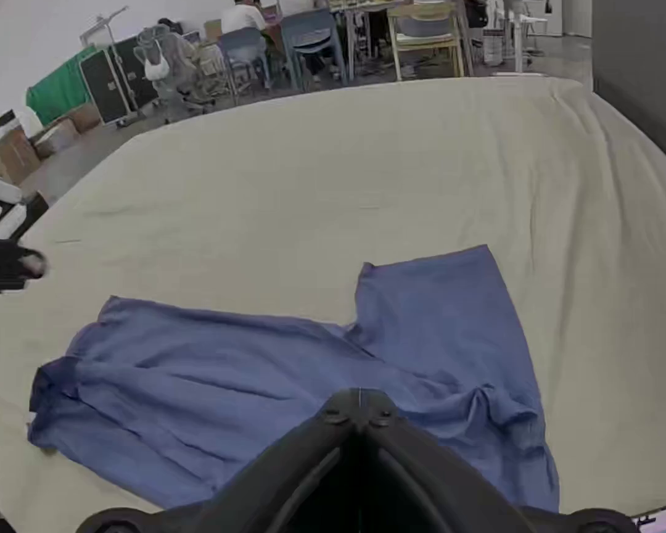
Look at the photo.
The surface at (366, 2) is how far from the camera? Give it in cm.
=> about 293.3 cm
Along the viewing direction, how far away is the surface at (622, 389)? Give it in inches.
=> about 10.4 in
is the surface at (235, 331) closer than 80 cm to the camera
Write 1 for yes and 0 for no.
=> 1
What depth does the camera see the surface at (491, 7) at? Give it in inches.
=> about 131.6 in
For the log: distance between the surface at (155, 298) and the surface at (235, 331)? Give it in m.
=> about 0.193 m
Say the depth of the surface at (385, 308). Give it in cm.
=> about 42.2 cm
